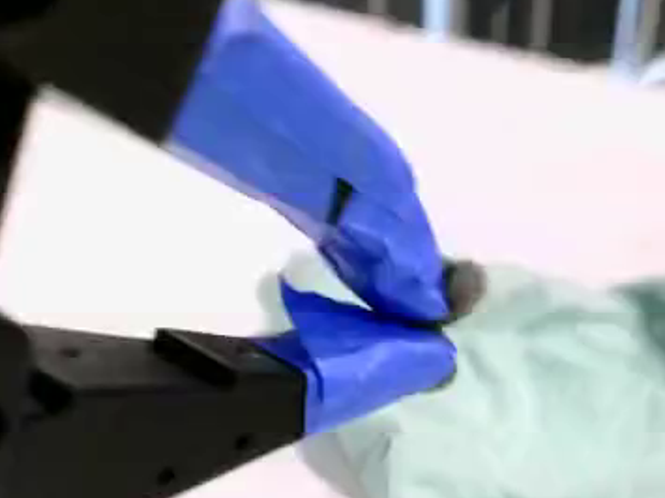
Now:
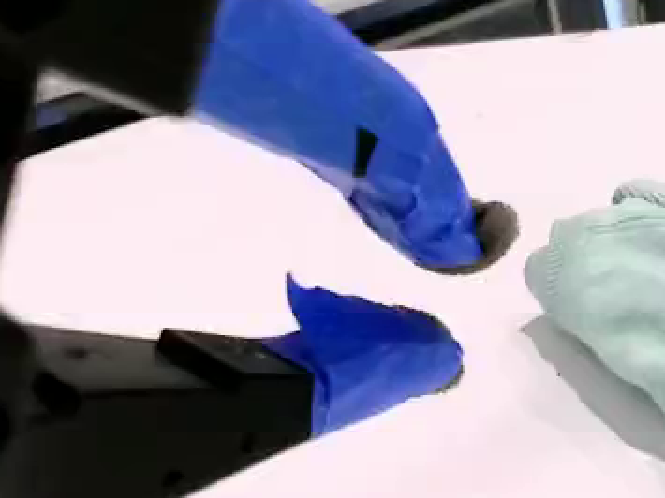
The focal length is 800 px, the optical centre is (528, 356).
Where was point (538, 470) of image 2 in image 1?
[229, 485]
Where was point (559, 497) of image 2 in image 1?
out of view
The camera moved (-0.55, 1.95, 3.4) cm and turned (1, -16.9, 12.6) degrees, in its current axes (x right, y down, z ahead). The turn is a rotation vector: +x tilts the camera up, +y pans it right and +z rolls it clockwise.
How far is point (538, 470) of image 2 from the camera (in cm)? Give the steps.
In image 1: (229, 485)
Lens distortion: too large to triangulate
Estimated depth: about 17.5 cm
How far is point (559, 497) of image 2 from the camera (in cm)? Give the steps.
In image 1: out of view, so can't triangulate
Estimated depth: about 16.5 cm
